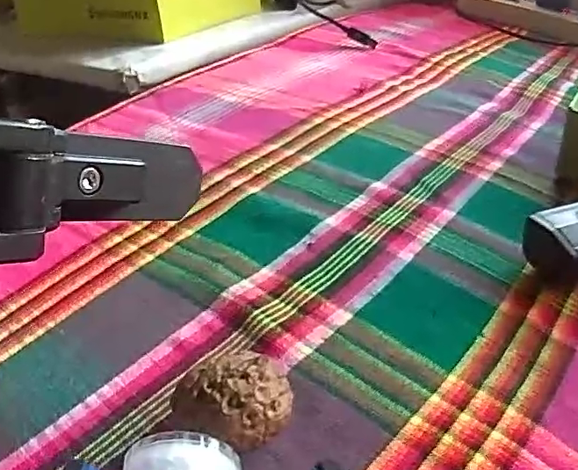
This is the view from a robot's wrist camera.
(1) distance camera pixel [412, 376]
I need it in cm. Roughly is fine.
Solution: 15 centimeters
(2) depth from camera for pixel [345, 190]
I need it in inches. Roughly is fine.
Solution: 9 inches
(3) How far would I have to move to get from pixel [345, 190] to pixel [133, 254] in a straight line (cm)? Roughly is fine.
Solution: 9 centimeters
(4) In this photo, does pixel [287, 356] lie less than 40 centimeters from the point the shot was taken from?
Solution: yes
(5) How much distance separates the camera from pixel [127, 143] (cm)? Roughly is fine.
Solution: 11 centimeters
